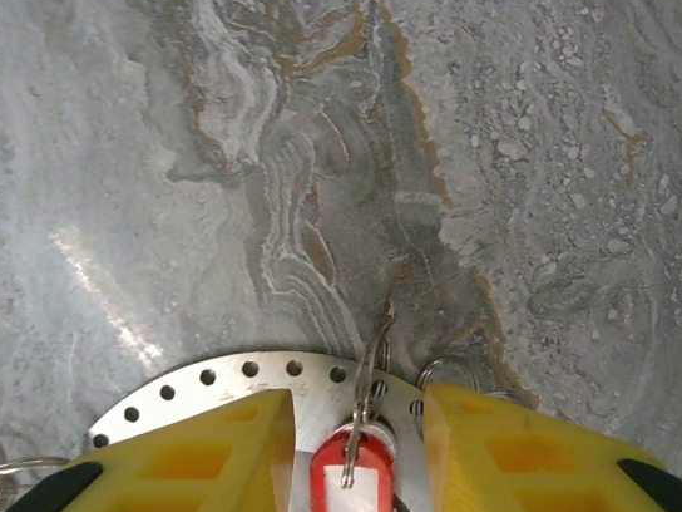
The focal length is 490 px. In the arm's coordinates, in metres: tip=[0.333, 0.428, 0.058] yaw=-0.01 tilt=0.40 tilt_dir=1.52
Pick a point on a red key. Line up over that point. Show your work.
Red key: at (351, 485)
Spot straight below the gripper: (357, 351)
Gap right in the image ≈ -0.002 m
Gap up in the image ≈ -0.032 m
Image right, in the arm's axes = (cos(yaw), sin(yaw)) = (cos(-0.01), sin(-0.01)) = (1.000, -0.010)
Image up, in the arm's axes = (-sin(yaw), cos(yaw)) = (0.010, 1.000)
Move = gap right * image right + gap up * image up = -0.002 * (1.000, -0.010) + (-0.032) * (0.010, 1.000) = (-0.002, -0.032) m
New position = tip + move = (0.333, 0.428) + (-0.002, -0.032) = (0.331, 0.396) m
Distance to move = sqrt((-0.002)^2 + (-0.032)^2) = 0.032 m
Lined up before moving (within 0.02 m)? 0.032 >= 0.02, so no
